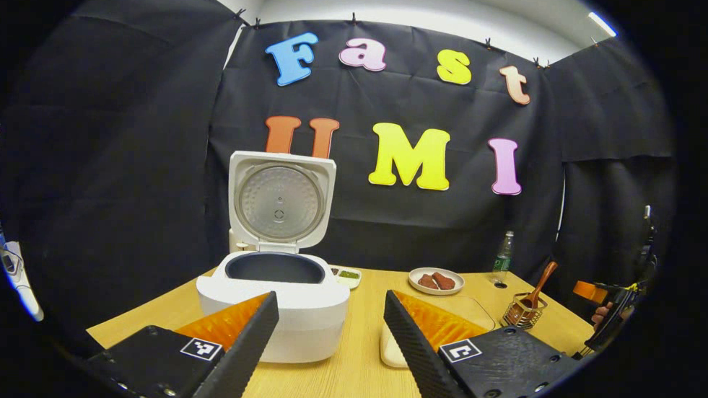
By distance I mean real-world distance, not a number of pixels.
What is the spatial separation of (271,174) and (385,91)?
2.362 ft

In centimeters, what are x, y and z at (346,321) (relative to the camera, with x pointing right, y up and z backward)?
(-1.4, -31.7, -45.4)

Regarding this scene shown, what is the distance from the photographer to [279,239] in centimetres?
51.0

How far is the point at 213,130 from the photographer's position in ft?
2.788

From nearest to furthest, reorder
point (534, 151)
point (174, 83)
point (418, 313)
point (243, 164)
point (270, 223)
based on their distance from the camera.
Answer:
point (418, 313), point (243, 164), point (270, 223), point (174, 83), point (534, 151)

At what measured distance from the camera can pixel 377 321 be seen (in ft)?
1.525

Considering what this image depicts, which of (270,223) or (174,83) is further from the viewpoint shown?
(174,83)

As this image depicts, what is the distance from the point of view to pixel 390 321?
133 millimetres

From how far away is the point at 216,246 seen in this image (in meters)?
0.885

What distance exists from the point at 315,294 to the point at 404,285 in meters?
0.485

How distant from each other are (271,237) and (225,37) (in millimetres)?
1169

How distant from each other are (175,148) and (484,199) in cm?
128.5

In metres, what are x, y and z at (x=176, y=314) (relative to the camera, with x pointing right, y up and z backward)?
(-0.365, -0.279, -0.314)

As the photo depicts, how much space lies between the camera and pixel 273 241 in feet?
1.664

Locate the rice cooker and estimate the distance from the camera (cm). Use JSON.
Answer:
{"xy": [309, 318], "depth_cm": 25.6}

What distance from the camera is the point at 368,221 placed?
0.907 m

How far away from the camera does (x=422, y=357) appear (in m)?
0.075

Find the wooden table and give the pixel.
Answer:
(327, 393)

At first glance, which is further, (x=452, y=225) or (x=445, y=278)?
(x=452, y=225)
